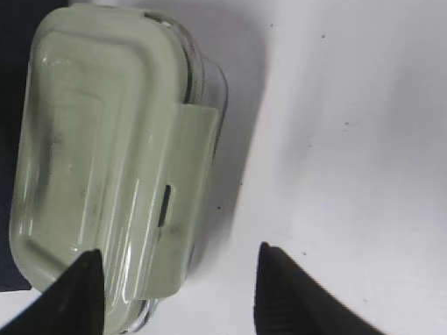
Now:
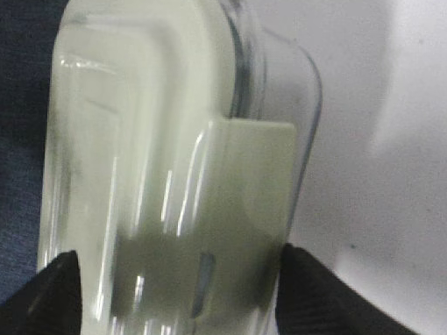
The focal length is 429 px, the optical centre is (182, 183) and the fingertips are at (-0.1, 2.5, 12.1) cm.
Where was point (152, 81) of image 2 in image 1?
[133, 79]
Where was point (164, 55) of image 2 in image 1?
[141, 63]
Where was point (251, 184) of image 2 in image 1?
[194, 144]
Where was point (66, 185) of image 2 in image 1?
[45, 151]
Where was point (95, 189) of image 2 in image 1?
[78, 153]
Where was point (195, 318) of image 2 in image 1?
[160, 227]
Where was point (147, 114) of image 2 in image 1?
[129, 100]
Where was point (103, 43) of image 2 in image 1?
[87, 48]
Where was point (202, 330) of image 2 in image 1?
[164, 234]
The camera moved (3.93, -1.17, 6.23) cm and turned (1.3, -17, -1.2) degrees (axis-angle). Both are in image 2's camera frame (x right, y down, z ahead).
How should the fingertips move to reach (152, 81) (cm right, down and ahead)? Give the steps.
Same point in image 1: (133, 79)
Lens distortion: small
With the camera's turn undone = (133, 79) rotated by (-1.3, 17, 1.2) degrees = (263, 89)
Parallax in x = 263 - 152 = 111 px
Pixels from centre = 263 - 182 = 81 px
Depth = (focal length · move right - pixels from centre · move ahead) / parallax = (429 · 3.93 - 81 · 6.23) / 111 = (1685.97 - 504.63) / 111 = 1181.34 / 111 = 10.6 cm
Right of the camera = (x - centre x) · depth / focal length = (152 - 182) · 10.6 / 429 = -0.7 cm
Down from the camera = (y - centre y) · depth / focal length = (81 - 183) · 10.6 / 429 = -2.5 cm
Offset = (right, down, depth) - fingertips = (-0.7, -2.5, 10.6) - (-0.1, 2.5, 12.1) = (-0.6, -5.0, -1.5) cm
Would the fingertips close on that exact spot? no
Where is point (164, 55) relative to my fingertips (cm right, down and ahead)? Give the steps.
Same point in image 1: (141, 63)
Lens distortion: small
With the camera's turn undone = (141, 63) rotated by (-1.3, 17, 1.2) degrees = (272, 72)
Parallax in x = 272 - 164 = 108 px
Pixels from centre = 272 - 182 = 90 px
Depth = (focal length · move right - pixels from centre · move ahead) / parallax = (429 · 3.93 - 90 · 6.23) / 108 = (1685.97 - 560.7) / 108 = 1125.27 / 108 = 10.4 cm
Right of the camera = (x - centre x) · depth / focal length = (164 - 182) · 10.4 / 429 = -0.4 cm
Down from the camera = (y - centre y) · depth / focal length = (55 - 183) · 10.4 / 429 = -3.1 cm
Offset = (right, down, depth) - fingertips = (-0.4, -3.1, 10.4) - (-0.1, 2.5, 12.1) = (-0.3, -5.6, -1.7) cm
Would the fingertips close on that exact spot? no
